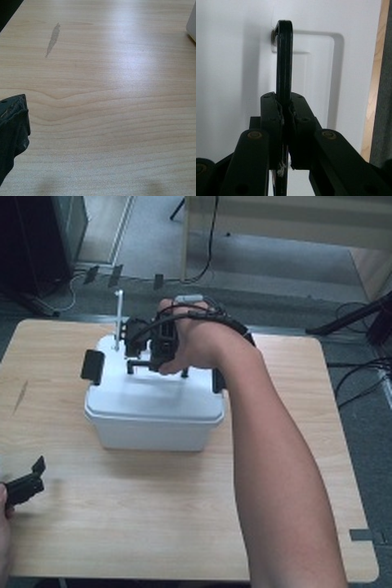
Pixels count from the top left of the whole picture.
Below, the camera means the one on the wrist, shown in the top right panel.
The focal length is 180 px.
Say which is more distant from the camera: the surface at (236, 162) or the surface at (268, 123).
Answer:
surface at (268, 123)
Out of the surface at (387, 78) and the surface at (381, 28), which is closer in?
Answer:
surface at (381, 28)
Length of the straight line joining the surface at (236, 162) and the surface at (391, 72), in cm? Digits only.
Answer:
136.7
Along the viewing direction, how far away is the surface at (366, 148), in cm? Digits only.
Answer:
41.8
